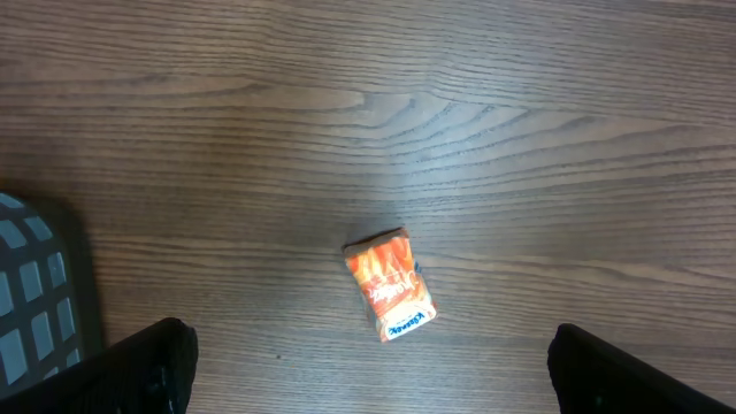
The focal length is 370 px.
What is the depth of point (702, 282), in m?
0.330
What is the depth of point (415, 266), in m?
0.281
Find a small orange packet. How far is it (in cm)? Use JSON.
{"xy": [380, 258], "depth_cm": 27.5}
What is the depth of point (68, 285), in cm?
25.9
